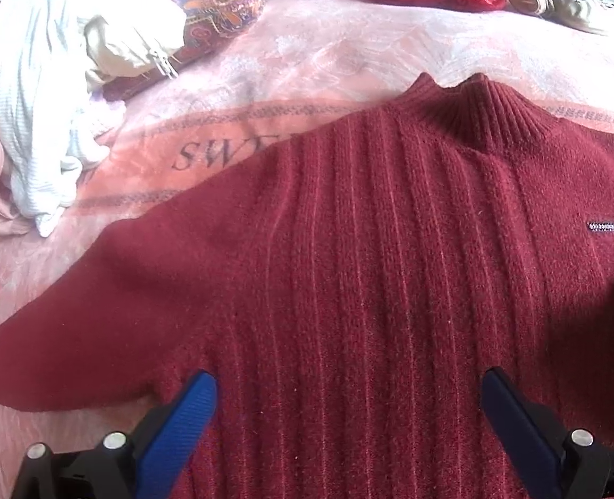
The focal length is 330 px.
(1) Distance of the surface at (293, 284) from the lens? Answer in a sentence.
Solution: The distance from the camera to the surface at (293, 284) is 0.195 meters.
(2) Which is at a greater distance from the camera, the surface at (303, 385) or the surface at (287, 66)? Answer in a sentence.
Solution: Comparing the surface at (287, 66) and the surface at (303, 385), the more distant object is the surface at (287, 66).
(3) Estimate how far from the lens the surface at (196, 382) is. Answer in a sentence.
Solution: Seen from the camera, the surface at (196, 382) lies at a depth of 0.103 meters.
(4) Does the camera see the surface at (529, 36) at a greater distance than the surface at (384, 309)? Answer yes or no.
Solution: yes
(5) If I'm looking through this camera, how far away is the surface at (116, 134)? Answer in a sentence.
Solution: The z-distance from the camera to the surface at (116, 134) is 0.403 meters.
